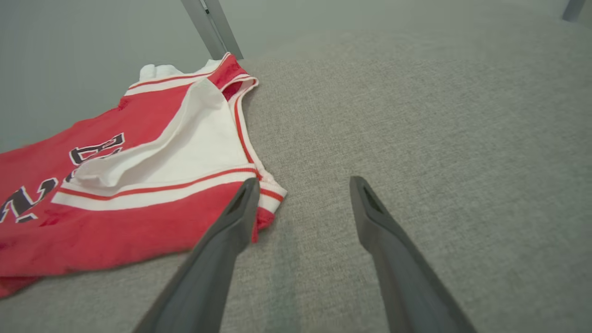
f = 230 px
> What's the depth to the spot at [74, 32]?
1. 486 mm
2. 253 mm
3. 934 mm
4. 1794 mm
1
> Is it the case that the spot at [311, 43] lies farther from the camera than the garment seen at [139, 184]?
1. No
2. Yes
2
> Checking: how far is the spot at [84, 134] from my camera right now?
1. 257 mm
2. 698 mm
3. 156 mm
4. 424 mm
1
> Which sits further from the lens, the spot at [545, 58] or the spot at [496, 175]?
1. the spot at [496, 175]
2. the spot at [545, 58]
2
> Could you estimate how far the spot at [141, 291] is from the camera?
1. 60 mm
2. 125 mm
2
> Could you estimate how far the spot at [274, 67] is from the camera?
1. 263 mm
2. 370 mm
1
